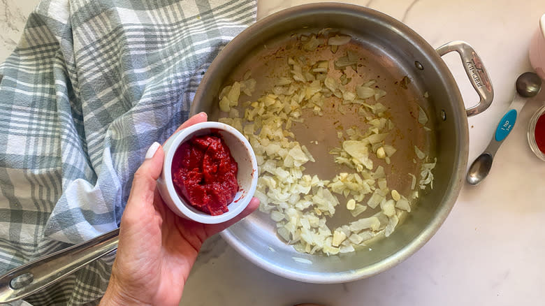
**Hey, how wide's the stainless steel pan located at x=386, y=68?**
roughly 27.0 cm

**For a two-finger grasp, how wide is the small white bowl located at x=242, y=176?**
roughly 8.0 cm

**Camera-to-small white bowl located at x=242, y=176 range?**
roughly 38.1 cm

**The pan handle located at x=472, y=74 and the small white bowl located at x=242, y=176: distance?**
roughly 22.7 cm

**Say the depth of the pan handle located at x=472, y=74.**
roughly 41.4 cm

